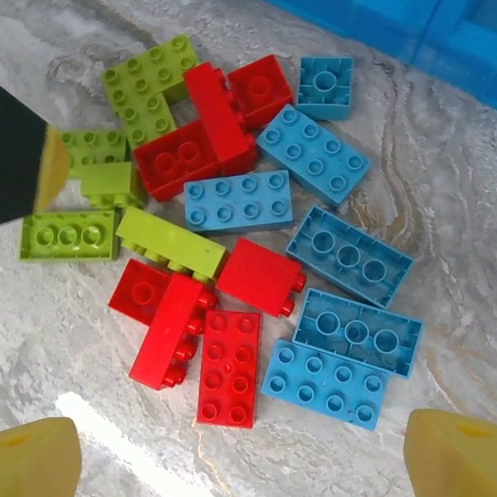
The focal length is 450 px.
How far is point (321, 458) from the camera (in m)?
0.25
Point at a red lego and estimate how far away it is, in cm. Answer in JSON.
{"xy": [229, 376], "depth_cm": 25.1}
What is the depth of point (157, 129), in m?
0.28
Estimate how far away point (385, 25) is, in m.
0.24
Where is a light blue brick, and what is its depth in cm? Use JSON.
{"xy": [325, 165], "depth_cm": 26.1}
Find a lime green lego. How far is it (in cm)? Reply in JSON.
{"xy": [145, 233], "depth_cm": 25.8}
